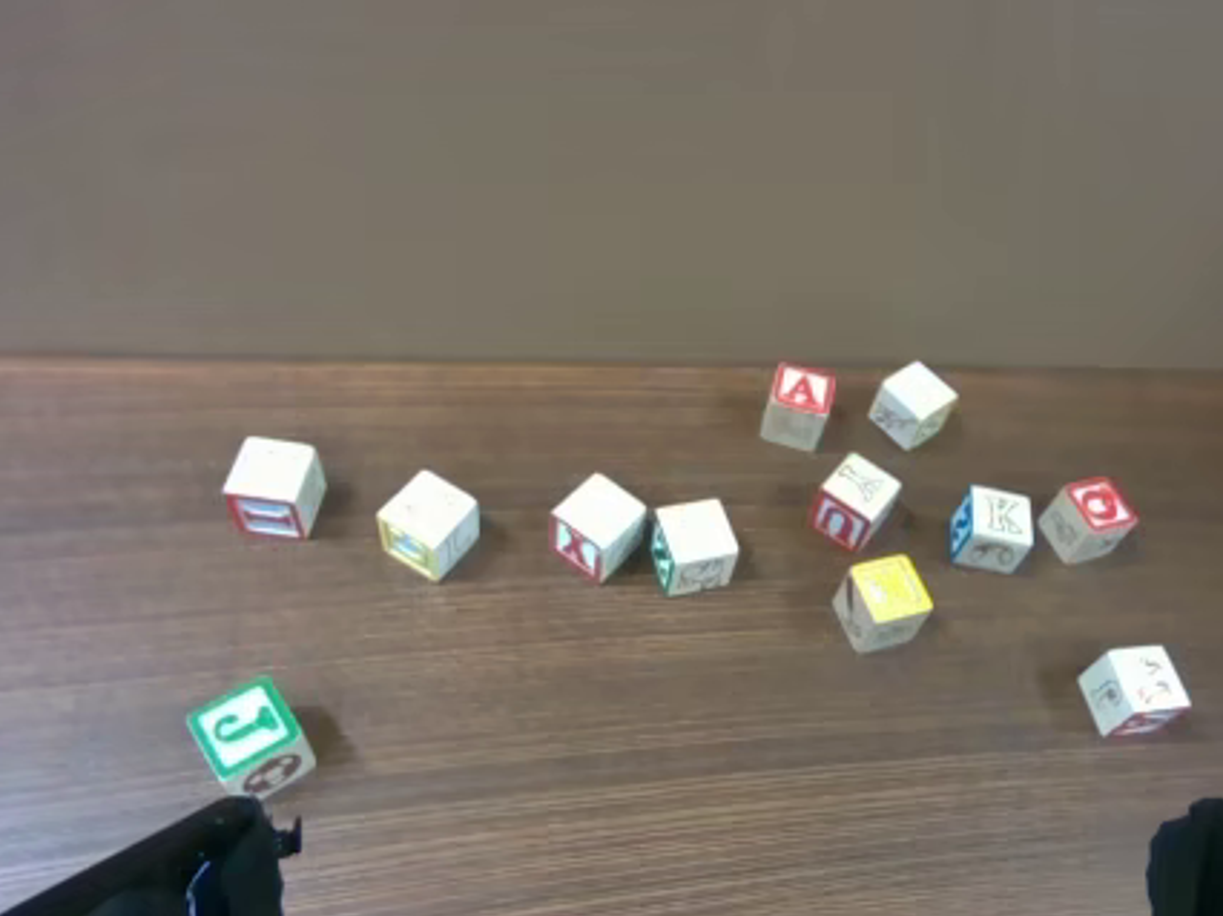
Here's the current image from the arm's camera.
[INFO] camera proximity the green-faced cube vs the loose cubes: the green-faced cube
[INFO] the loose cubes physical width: 1.5 in
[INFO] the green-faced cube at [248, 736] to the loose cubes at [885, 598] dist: 10.0 in
